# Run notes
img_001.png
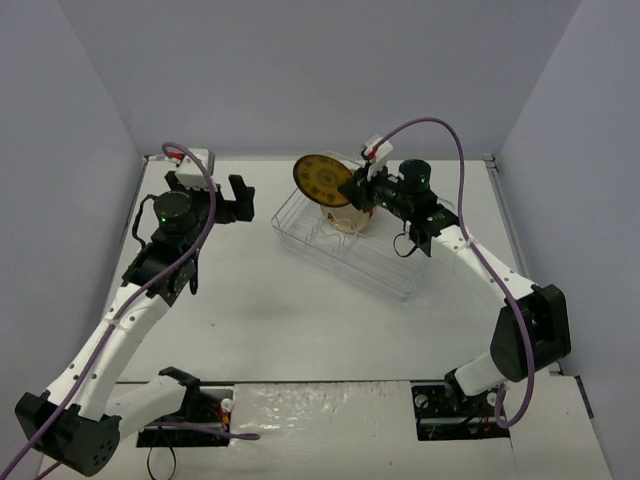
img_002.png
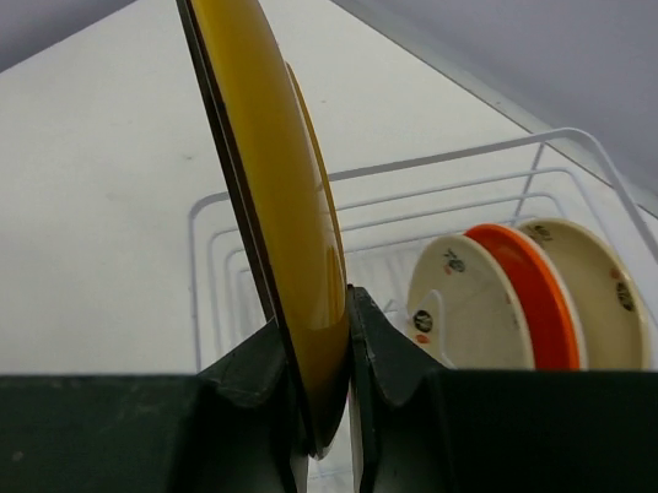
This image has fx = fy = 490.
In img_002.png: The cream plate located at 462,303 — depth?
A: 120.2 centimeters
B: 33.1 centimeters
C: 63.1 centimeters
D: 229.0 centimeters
B

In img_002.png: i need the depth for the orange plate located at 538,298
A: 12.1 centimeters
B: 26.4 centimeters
B

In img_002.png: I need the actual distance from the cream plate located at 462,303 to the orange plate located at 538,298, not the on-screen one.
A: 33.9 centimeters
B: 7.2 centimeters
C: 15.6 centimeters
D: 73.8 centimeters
B

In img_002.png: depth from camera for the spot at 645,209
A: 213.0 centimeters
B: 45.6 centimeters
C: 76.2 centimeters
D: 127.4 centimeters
B

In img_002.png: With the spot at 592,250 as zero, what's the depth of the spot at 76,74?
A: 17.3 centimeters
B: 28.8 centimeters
B

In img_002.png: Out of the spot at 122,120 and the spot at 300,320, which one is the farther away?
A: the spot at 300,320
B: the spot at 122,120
B

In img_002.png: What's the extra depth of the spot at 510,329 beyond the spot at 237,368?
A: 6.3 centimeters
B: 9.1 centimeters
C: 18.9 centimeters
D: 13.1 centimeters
C

